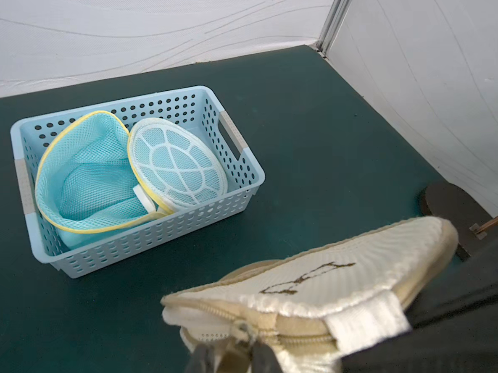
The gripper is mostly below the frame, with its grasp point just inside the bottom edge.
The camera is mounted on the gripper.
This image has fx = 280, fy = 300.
The blue perforated basket near column 114, row 107 lies ahead of the gripper tips, along the gripper axis, by 15 in.
The left/right displacement of the blue perforated basket near column 114, row 107 relative to the tool tip is 7 in to the left.
In this camera frame, the fingers aim at the blue perforated basket near column 114, row 107 once they move up.
